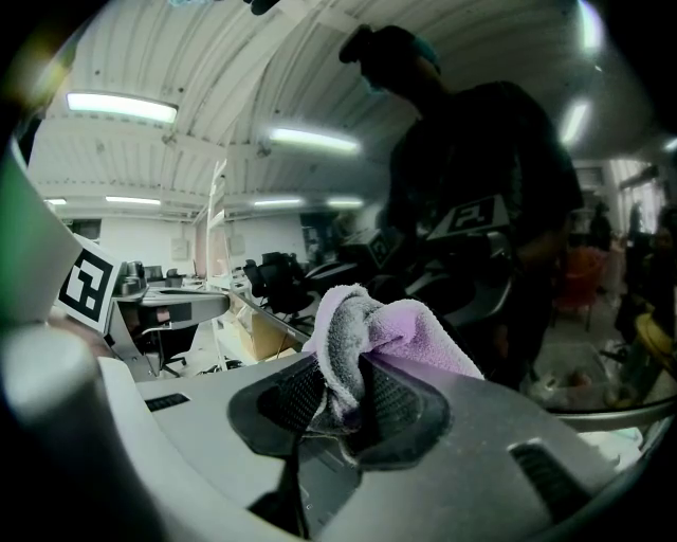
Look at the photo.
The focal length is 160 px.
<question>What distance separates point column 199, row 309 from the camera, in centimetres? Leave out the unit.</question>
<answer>15</answer>
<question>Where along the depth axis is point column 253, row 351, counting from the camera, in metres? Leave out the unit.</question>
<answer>0.76</answer>
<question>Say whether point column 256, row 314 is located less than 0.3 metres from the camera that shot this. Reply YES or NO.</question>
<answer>NO</answer>
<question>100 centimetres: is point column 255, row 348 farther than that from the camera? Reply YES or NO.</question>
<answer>NO</answer>
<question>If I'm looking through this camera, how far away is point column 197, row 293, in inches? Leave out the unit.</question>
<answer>6</answer>
